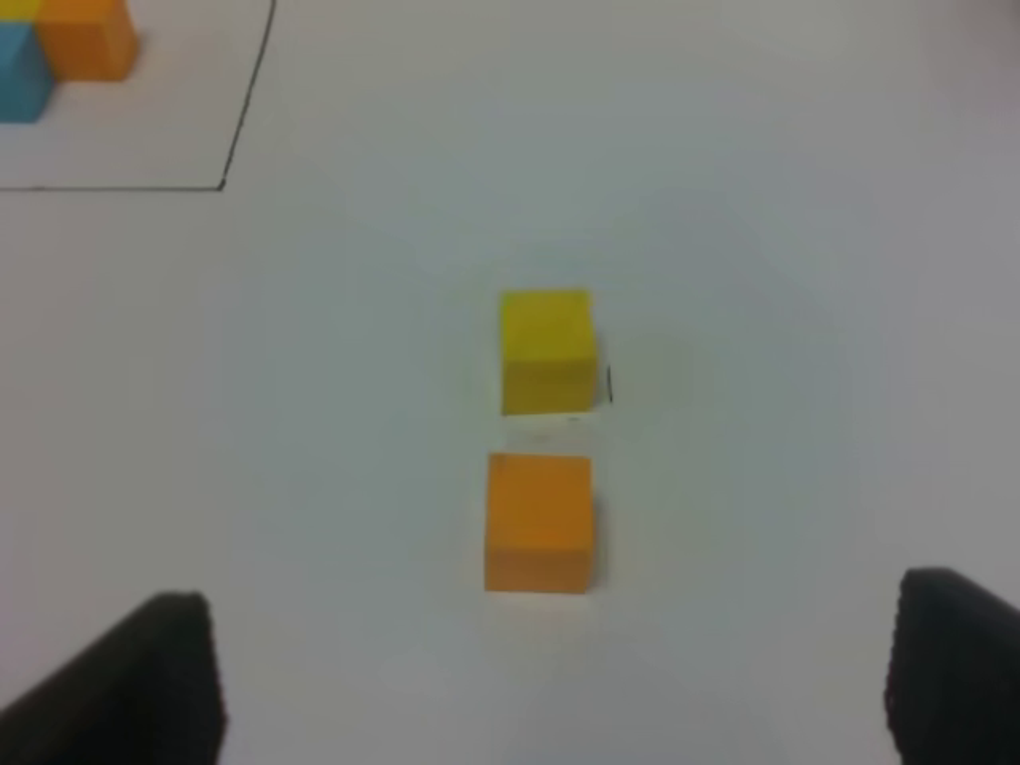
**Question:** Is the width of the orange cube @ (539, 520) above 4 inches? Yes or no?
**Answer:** no

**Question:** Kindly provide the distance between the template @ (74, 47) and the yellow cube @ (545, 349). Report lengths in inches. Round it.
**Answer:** about 14 inches

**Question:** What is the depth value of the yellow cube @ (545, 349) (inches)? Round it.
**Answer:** about 16 inches

